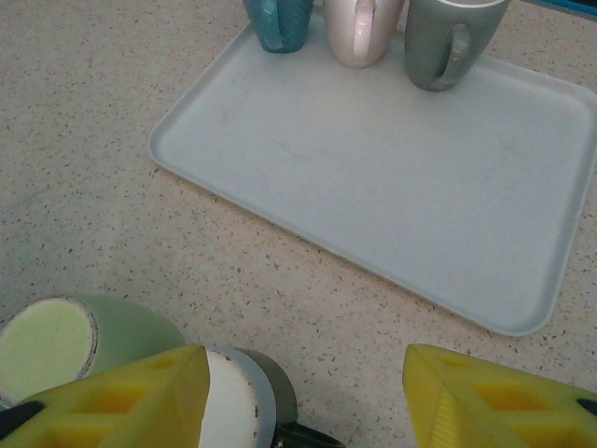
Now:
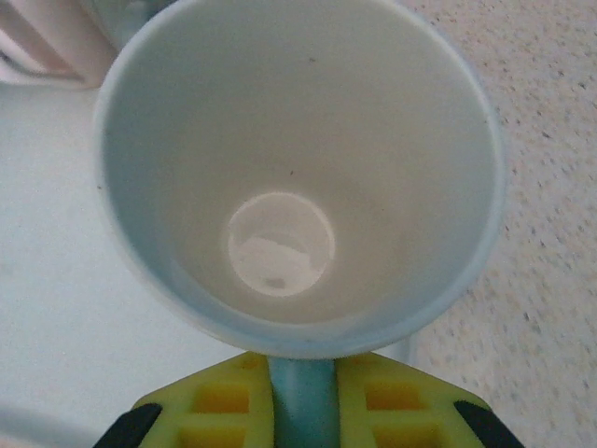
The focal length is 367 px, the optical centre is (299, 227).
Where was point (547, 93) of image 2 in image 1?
out of view
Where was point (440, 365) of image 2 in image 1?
[579, 272]
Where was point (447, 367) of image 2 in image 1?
[583, 274]
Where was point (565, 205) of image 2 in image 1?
out of view
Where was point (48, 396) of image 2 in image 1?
[329, 232]
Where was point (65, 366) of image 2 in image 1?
[340, 218]
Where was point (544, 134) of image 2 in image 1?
out of view
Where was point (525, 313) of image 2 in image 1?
out of view
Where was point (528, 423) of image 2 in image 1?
out of view
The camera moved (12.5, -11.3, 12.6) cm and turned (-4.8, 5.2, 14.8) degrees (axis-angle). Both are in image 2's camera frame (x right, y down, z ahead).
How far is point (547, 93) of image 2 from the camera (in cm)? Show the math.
Match in image 1: out of view, so can't triangulate
Depth ≈ 23.0 cm
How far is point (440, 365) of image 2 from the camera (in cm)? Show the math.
Match in image 1: (579, 272)
Lens distortion: small
With the camera's turn undone = (579, 272) rotated by (4.8, -5.2, -14.8) degrees = (528, 175)
Disparity in y = 175 - 365 = -190 px
Pixels from centre = 175 - 227 = -52 px
Depth = (focal length · move down - pixels from centre · move ahead) / disparity = (367 · (-11.3) - (-52) · 12.6) / (-190) = (-4147.1 - (-655.2)) / (-190) = -3491.9 / (-190) = 18.4 cm
